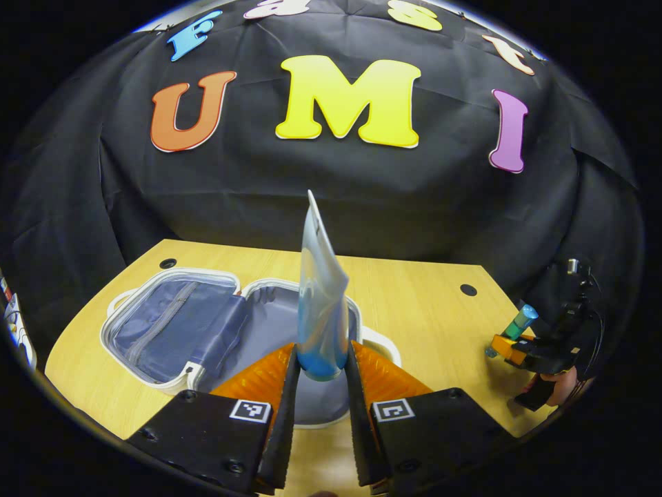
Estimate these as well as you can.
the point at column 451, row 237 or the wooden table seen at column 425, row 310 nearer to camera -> the wooden table seen at column 425, row 310
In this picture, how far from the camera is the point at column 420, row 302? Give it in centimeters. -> about 45.2 centimetres
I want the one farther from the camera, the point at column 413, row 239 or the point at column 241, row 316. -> the point at column 413, row 239
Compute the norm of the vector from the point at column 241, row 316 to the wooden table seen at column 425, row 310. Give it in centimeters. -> about 36.5 centimetres
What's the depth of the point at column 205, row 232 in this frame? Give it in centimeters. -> about 58.9 centimetres
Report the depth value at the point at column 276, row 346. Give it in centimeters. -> about 31.3 centimetres
